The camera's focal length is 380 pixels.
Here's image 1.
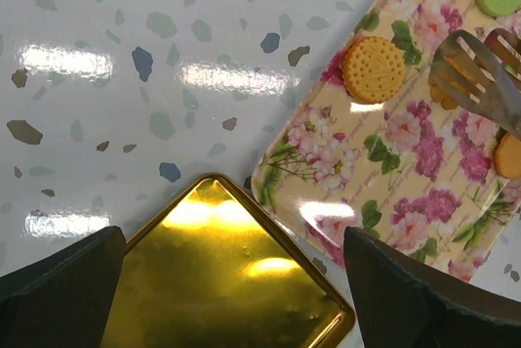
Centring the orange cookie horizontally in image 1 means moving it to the left.
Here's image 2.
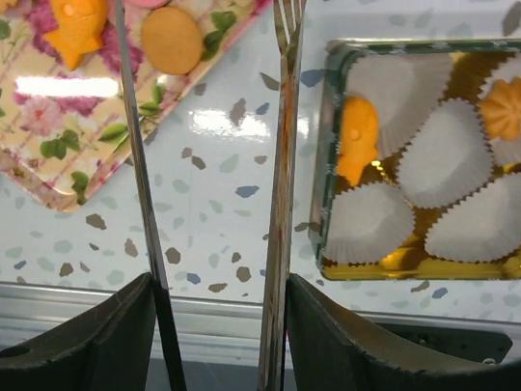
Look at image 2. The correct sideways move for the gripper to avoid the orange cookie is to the right.
